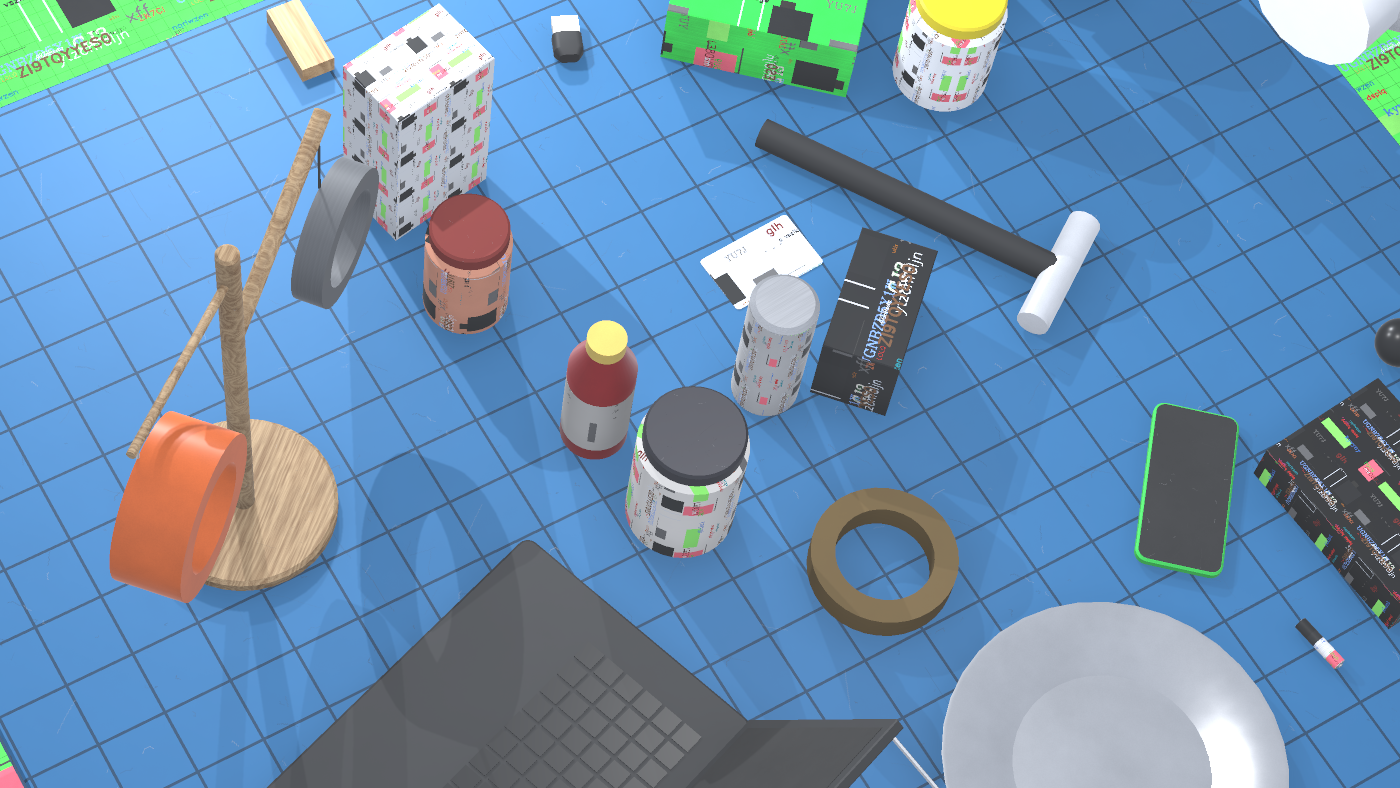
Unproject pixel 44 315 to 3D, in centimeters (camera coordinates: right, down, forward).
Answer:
(-50.7, -6.1, 231.9)

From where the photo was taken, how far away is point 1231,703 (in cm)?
224.8

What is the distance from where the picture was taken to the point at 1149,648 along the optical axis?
2264mm

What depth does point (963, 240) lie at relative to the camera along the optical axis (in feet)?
7.945

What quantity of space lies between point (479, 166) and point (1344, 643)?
2.533ft

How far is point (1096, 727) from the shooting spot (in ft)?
7.338

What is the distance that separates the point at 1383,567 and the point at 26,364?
1.048 m

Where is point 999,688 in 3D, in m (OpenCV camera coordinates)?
(0.223, 0.219, 2.236)

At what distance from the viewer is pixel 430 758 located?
2.162 metres

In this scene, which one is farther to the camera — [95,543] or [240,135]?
[240,135]

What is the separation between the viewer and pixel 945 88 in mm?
2462

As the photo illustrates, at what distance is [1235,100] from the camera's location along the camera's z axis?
2.535m

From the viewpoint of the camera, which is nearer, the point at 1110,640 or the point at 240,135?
the point at 1110,640

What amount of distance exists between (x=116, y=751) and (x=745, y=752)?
17.77 inches

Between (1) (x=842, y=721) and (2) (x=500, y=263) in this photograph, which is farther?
(2) (x=500, y=263)

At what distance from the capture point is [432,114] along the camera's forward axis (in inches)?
89.27

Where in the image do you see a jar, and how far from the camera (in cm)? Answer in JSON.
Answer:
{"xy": [687, 472], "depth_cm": 216.1}

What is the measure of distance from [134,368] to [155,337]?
3.1 cm
